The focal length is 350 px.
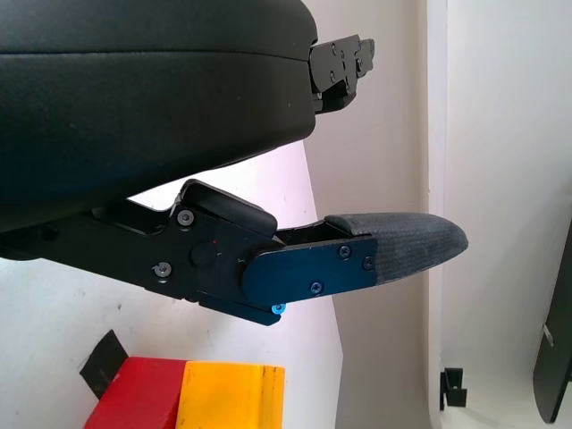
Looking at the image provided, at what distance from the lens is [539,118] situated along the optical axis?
486 mm

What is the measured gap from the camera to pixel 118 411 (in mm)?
156

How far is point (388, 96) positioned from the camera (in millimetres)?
518

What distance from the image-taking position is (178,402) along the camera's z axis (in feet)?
0.515

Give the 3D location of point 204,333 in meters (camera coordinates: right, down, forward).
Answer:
(-0.060, 0.090, 0.259)

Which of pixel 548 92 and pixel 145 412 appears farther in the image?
pixel 548 92

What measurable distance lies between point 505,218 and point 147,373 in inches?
22.92

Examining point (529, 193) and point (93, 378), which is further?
point (529, 193)

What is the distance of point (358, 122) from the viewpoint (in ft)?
1.792

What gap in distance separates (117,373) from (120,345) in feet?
0.043

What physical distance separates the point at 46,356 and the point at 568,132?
24.65 inches

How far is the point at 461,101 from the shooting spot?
19.61 inches

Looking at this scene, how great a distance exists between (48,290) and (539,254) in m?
0.680

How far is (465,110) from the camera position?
50.2 cm

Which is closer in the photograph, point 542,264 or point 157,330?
point 157,330

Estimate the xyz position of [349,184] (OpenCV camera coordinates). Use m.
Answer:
(0.108, -0.048, 0.598)

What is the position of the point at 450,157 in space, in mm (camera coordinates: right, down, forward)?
(254, -85, 537)

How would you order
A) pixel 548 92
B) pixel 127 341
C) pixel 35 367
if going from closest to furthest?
1. pixel 35 367
2. pixel 127 341
3. pixel 548 92

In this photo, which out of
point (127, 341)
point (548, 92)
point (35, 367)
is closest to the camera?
point (35, 367)

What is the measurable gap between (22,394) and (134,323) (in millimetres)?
62

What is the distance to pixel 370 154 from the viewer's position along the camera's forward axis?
22.27 inches

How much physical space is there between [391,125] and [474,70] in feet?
0.426

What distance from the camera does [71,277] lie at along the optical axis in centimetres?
15.6
